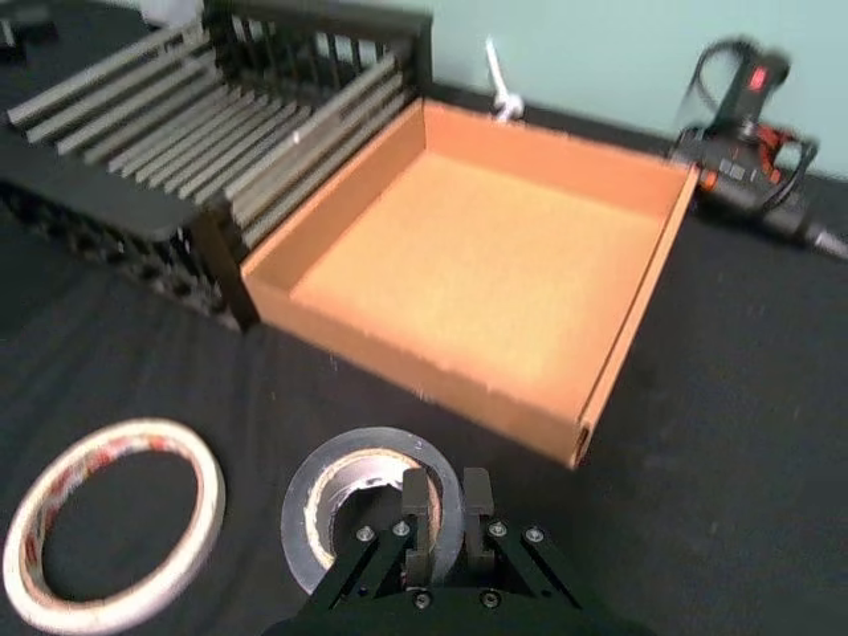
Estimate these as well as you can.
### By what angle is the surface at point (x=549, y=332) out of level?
0 degrees

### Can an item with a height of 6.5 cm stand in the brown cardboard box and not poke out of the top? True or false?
false

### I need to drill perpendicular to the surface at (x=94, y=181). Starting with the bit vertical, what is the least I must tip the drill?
1 degree

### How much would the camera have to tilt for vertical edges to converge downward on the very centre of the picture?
40 degrees

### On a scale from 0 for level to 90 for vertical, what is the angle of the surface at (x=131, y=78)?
87 degrees

